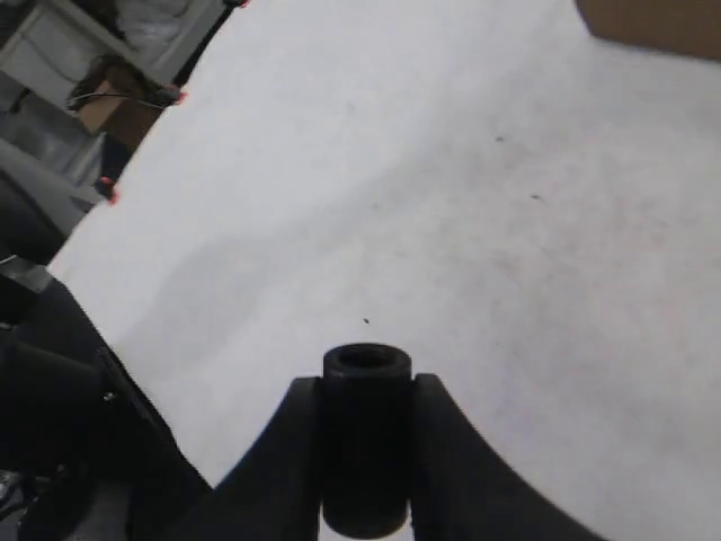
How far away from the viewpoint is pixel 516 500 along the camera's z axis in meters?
0.073

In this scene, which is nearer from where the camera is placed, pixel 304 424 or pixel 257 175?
pixel 304 424

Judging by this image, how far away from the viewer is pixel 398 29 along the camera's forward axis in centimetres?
48.2

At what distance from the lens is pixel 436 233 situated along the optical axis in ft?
1.184

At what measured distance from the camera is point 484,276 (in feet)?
1.074

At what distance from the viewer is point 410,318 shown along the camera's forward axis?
0.344 m

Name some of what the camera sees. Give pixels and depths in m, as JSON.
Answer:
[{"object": "sleeve", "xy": [363, 452], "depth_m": 0.104}]

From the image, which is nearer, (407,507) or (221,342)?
(407,507)

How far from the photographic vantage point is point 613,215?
29.9cm

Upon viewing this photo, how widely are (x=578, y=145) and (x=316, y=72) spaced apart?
0.280 meters

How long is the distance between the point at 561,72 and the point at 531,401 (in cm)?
21.3

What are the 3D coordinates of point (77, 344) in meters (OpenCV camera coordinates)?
(-0.289, 0.098, 0.560)

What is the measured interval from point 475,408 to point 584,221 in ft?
0.390

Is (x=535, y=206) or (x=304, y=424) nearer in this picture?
(x=304, y=424)

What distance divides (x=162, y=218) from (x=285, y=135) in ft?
0.544

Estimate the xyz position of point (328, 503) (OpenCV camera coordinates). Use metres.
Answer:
(-0.007, 0.050, 0.109)

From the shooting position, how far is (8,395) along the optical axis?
40.7 cm

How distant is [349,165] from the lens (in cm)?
43.7
